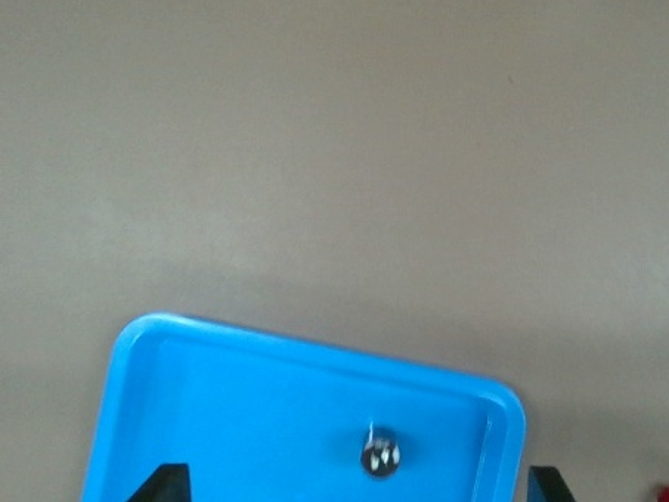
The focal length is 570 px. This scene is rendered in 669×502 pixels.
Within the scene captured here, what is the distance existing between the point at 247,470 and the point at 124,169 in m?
0.273

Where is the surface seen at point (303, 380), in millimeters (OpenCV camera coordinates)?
(-25, 108, 480)

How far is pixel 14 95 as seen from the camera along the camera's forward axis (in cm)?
51.7

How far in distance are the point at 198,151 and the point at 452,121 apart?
217 millimetres

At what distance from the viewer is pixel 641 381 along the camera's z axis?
45.9 cm

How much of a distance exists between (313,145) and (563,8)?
249 millimetres

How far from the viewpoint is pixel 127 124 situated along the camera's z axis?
0.508 meters

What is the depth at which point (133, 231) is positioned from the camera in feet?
1.643

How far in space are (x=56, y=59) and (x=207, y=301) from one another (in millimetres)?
242

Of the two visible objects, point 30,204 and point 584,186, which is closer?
point 584,186

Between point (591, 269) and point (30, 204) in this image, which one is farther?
point (30, 204)

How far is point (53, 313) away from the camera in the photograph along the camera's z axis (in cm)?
50.0

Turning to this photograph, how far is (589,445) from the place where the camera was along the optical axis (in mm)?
458

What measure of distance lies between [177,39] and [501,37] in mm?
277

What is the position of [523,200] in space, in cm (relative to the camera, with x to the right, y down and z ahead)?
(16.2, -4.4, 47.8)

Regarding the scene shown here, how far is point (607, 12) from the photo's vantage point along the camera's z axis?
0.486m

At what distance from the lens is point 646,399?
1.500ft

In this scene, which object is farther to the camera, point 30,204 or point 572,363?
point 30,204

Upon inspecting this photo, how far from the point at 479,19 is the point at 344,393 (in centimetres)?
34.0

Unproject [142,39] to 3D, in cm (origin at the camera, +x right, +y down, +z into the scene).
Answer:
(-16.1, -17.9, 51.3)

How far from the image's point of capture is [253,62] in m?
0.505
